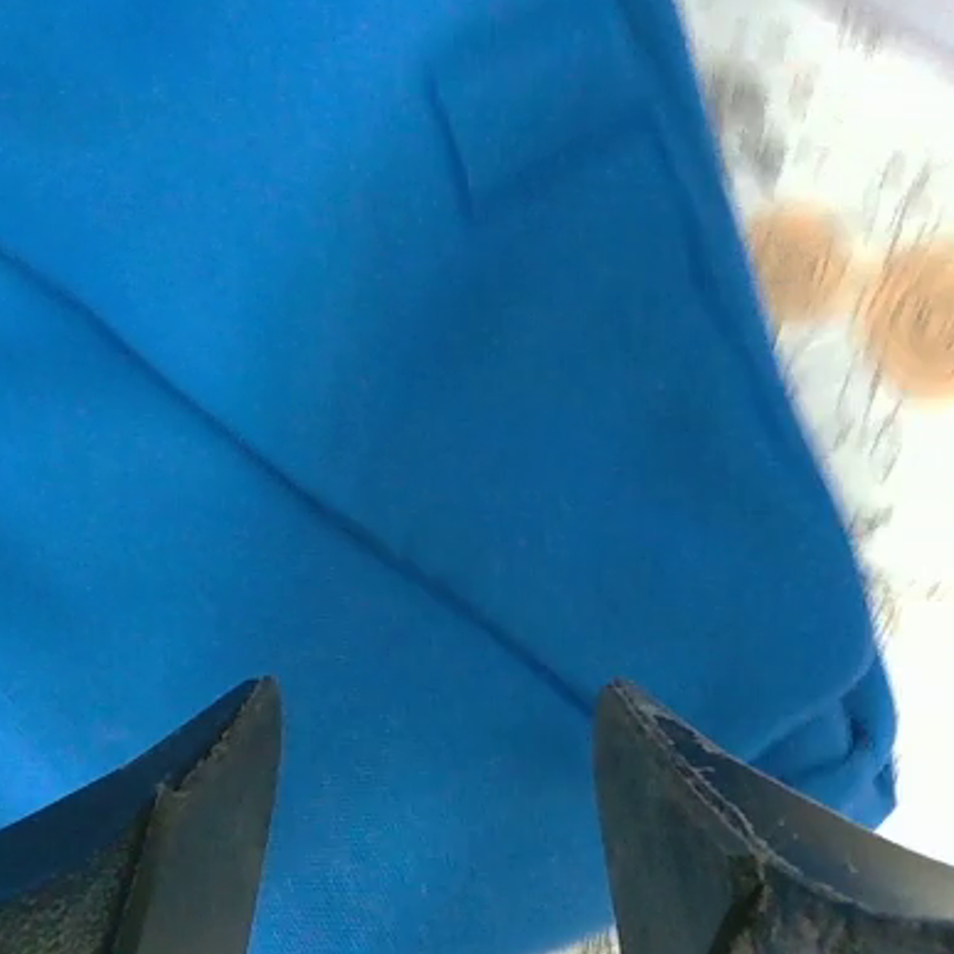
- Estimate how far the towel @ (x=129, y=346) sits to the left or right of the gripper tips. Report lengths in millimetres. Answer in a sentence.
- The lateral offset of the towel @ (x=129, y=346) from the gripper fingertips is 59 millimetres to the left.
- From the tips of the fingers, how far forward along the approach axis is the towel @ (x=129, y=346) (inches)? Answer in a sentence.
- Projected onto the approach axis, the distance from the fingertips to the towel @ (x=129, y=346) comes to 3 inches.
